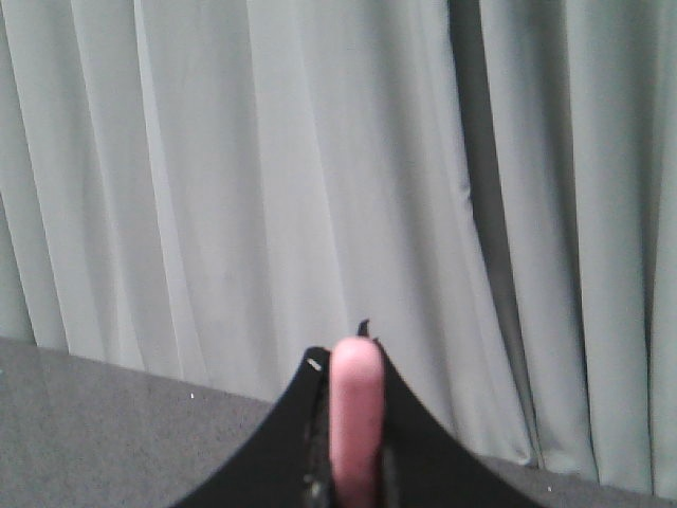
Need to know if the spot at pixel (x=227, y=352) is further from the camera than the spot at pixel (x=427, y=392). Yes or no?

yes

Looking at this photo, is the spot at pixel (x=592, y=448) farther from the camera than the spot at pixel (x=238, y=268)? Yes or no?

no

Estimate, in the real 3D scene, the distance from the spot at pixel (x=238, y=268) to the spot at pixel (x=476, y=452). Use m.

0.369

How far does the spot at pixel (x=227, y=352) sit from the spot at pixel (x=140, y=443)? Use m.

0.157

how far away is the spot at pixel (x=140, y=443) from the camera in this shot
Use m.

0.665

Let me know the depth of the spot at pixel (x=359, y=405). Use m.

0.077

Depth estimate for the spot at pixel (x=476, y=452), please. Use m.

0.596

